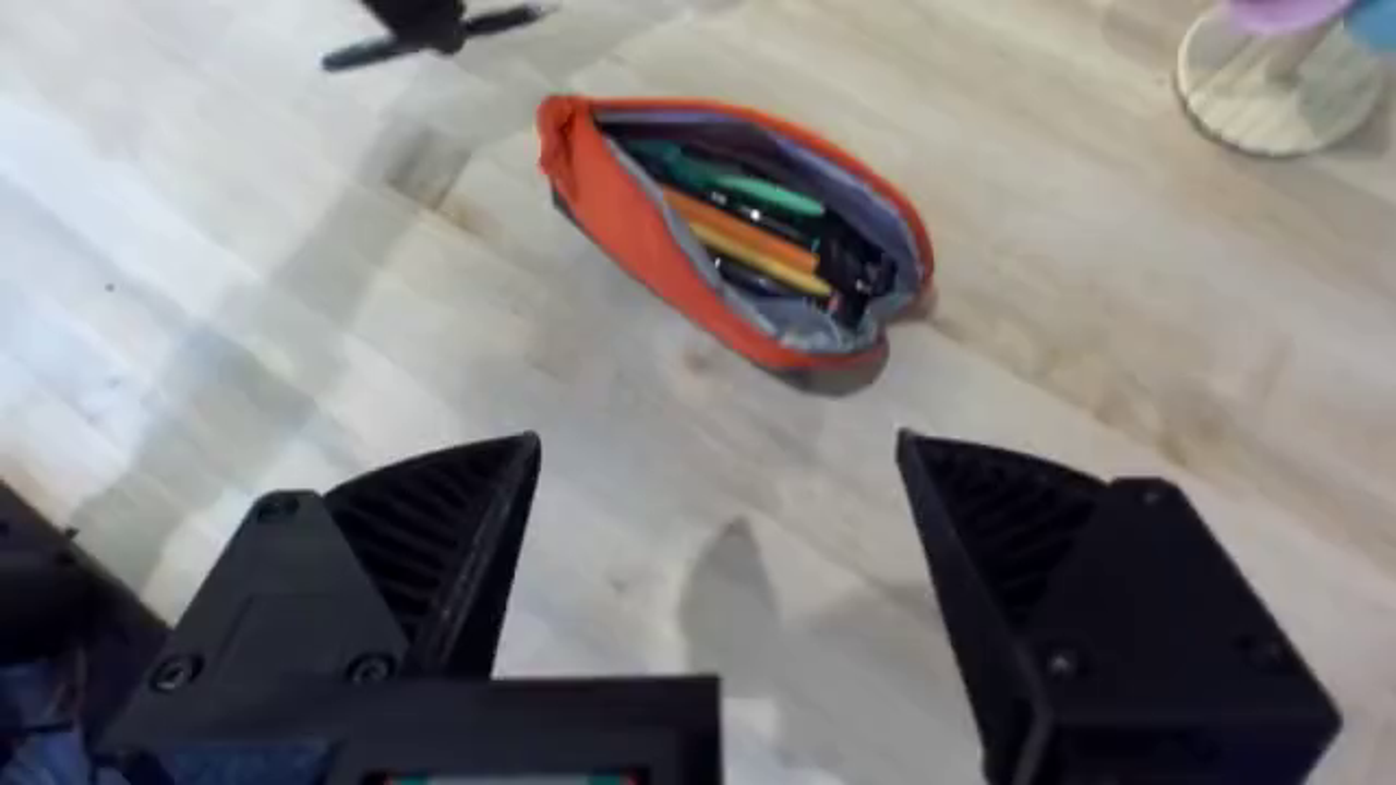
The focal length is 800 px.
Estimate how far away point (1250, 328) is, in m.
0.412
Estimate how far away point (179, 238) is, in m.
0.522
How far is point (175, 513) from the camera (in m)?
0.479
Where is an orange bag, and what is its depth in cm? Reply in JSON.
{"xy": [781, 334], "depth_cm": 39.1}
